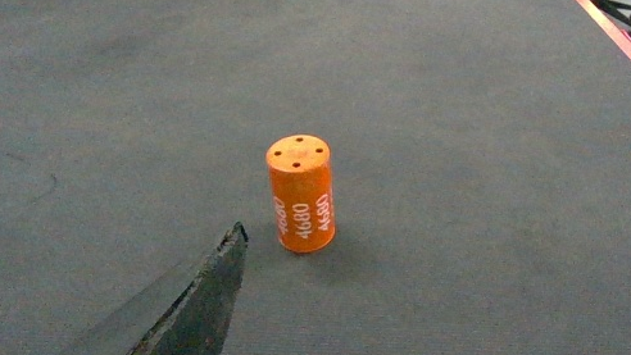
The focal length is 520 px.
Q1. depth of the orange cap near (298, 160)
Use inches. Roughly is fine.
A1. The depth is 14 inches.

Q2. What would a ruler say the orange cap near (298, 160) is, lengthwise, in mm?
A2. around 88 millimetres

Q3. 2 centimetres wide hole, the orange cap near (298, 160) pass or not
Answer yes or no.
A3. no

